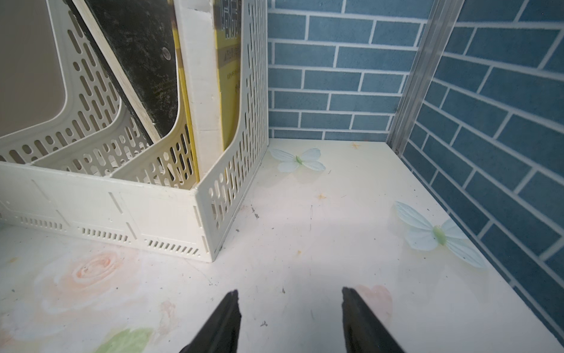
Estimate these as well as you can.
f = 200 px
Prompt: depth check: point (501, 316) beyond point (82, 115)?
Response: Nope

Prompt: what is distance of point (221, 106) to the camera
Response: 8.3 inches

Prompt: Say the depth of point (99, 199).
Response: 7.8 inches

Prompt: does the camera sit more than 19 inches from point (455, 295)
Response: Nope

